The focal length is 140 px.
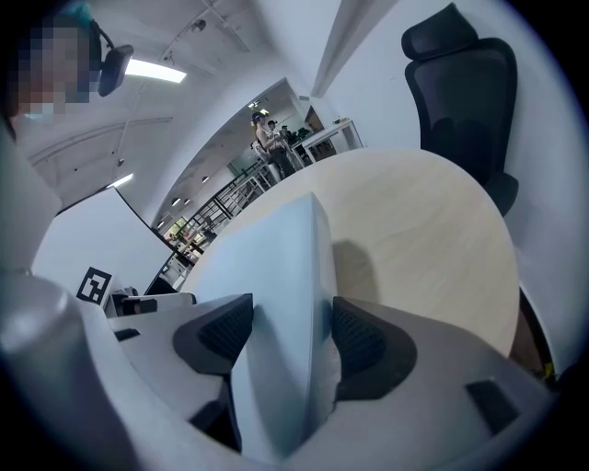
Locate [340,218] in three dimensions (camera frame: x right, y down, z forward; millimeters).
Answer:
(89, -27, 261)

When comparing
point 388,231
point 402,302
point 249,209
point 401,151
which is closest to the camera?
point 402,302

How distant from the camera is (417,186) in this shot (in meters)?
0.198

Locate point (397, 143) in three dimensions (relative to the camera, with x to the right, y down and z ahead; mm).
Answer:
(923, -803, 945)

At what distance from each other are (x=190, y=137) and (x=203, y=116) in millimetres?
598

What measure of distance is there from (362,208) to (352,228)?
0.054 meters

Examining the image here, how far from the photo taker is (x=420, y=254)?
13.1 cm

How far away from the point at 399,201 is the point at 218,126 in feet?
11.728

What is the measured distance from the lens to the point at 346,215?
25.6 centimetres

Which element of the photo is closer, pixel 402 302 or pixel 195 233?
pixel 402 302

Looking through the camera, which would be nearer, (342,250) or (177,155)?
(342,250)

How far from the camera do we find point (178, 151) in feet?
8.392

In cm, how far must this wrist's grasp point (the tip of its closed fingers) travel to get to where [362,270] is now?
11.1

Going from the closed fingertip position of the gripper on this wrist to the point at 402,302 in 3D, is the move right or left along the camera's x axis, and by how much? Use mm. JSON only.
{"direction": "right", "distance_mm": 118}

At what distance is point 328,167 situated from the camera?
51.2 cm

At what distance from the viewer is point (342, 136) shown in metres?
2.167

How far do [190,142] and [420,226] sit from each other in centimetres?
410.2

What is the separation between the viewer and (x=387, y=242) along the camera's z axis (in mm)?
169

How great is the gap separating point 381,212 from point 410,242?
78 mm

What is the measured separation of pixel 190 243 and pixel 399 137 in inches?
107.54

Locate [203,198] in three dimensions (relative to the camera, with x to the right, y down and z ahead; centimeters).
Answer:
(-306.6, -116.4, 416.2)

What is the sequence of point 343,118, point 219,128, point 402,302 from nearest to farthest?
point 402,302 → point 343,118 → point 219,128

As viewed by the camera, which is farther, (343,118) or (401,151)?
(343,118)

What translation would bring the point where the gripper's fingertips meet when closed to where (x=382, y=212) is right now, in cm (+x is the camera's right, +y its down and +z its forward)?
(15.5, -8.6, 10.3)

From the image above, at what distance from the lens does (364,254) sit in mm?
179

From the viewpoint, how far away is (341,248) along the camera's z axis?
0.209 metres
